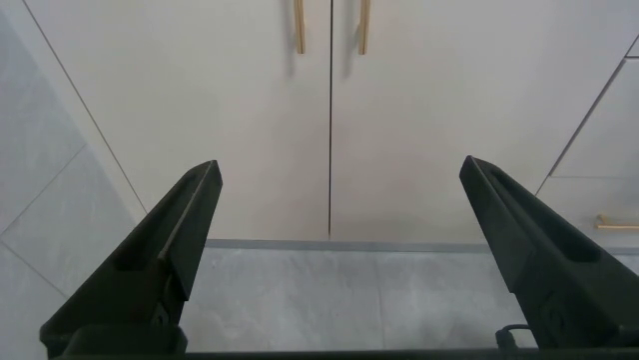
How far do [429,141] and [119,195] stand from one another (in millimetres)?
590

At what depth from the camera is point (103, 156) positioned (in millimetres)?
569

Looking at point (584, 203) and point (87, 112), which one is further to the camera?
point (584, 203)

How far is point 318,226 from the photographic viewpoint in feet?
2.315

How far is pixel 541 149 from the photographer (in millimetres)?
551

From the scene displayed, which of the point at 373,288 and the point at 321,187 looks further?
the point at 373,288

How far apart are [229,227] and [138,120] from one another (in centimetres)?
28.7

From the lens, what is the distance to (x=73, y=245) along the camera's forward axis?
0.530m

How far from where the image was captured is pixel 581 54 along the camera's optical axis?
0.438m

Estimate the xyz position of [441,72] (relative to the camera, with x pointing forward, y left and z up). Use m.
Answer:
(0.459, -0.177, 0.158)

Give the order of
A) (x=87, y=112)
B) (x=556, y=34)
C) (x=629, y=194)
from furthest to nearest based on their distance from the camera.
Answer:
(x=629, y=194)
(x=87, y=112)
(x=556, y=34)

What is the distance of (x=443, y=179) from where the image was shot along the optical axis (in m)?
0.605

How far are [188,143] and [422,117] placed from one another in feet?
1.273

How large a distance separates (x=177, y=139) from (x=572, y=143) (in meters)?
0.667

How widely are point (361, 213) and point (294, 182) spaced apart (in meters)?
0.162

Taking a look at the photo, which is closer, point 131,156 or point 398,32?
point 398,32

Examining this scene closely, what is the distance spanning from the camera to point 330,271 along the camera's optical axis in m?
0.789

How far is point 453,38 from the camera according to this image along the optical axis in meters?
0.426

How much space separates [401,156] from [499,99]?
171mm

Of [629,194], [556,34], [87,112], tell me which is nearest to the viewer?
[556,34]

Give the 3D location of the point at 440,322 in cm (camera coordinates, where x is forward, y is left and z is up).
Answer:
(70.6, -27.1, -30.2)

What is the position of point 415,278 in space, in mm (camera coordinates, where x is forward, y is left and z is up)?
(775, -236, -225)

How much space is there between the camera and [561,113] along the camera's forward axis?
0.502 metres
